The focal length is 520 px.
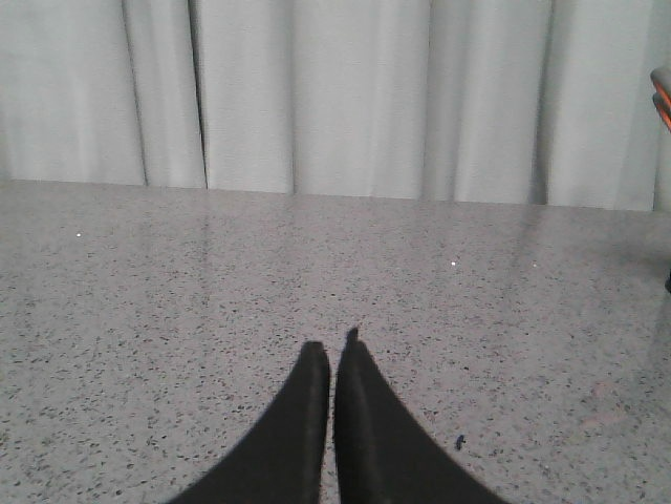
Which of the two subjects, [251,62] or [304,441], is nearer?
[304,441]

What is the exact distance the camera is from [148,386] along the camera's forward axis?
0.886 feet

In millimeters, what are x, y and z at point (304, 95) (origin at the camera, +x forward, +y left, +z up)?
(621, 38, 163)

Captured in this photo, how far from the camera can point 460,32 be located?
58.6cm

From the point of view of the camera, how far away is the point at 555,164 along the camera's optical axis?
62.7 cm

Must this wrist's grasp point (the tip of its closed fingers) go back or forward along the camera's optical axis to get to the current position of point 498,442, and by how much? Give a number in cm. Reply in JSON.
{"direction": "forward", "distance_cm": 12.6}

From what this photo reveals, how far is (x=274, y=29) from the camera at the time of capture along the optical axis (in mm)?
576

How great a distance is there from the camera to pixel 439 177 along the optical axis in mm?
645

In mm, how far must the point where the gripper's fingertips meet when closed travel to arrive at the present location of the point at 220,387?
173

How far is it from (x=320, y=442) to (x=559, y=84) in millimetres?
621

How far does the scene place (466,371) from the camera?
0.294m

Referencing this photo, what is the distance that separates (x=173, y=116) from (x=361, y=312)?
1.234 ft

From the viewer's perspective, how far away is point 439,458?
0.071 m

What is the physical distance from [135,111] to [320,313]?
396 mm

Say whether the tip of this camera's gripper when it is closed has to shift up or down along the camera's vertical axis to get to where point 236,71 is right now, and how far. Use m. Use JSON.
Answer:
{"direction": "up", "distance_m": 0.212}

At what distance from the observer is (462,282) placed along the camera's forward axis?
0.407 metres

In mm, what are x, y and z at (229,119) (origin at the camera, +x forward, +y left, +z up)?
(602, 125, 130)

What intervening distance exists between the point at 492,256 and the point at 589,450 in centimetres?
23.8

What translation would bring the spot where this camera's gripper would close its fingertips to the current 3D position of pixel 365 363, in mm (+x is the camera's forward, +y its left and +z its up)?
(-17, -6, 7)

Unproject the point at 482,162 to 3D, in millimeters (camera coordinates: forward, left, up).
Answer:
(618, -175, 82)

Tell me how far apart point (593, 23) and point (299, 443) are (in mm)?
625

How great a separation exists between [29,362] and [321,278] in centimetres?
19.7

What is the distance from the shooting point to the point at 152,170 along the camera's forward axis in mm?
634

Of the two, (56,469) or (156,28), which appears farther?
(156,28)

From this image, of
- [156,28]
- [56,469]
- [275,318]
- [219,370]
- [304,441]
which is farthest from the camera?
[156,28]

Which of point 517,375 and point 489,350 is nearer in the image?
point 517,375

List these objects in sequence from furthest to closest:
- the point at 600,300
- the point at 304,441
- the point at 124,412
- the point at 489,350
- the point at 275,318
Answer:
the point at 600,300
the point at 275,318
the point at 489,350
the point at 124,412
the point at 304,441
